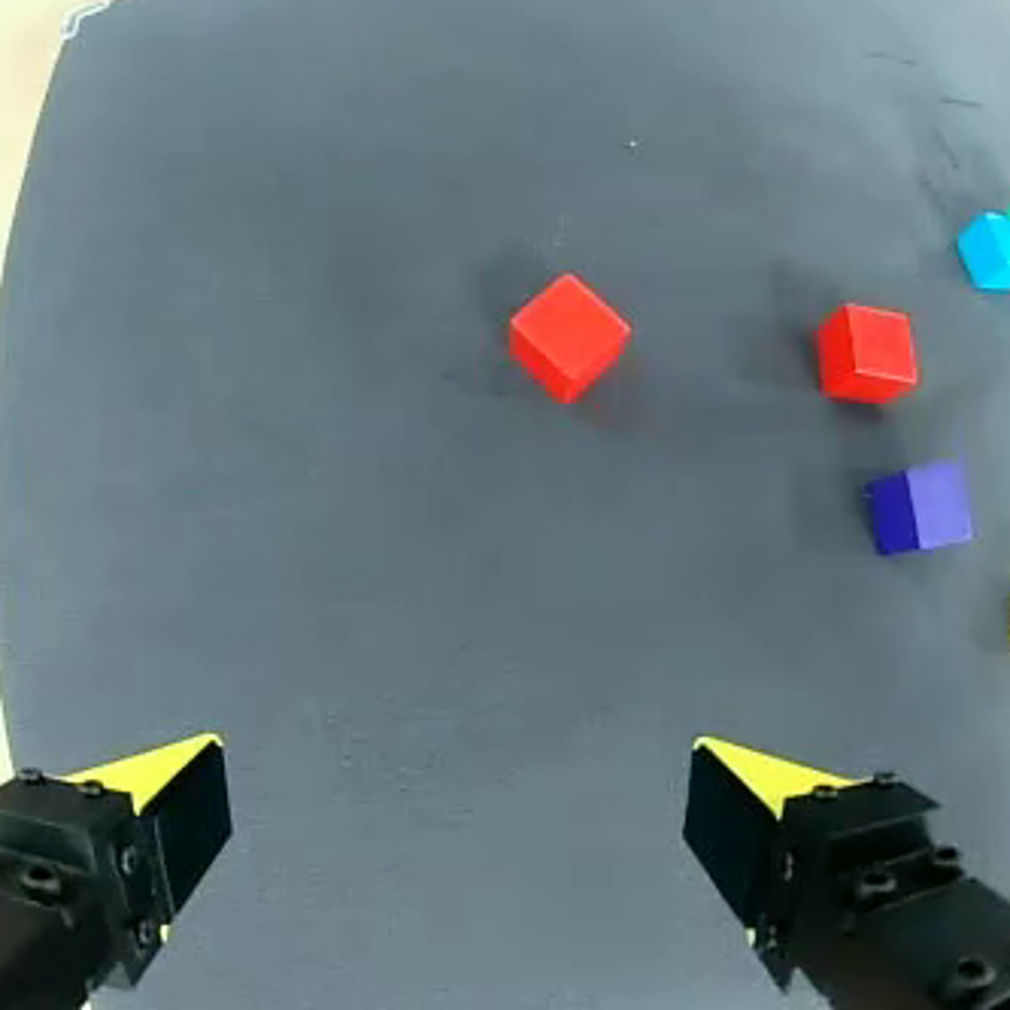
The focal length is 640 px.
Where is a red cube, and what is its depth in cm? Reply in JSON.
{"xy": [568, 335], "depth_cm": 20.9}
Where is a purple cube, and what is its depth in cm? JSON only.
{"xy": [920, 508], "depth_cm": 18.9}
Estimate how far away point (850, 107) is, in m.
0.249
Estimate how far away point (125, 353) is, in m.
0.252
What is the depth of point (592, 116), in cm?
25.4
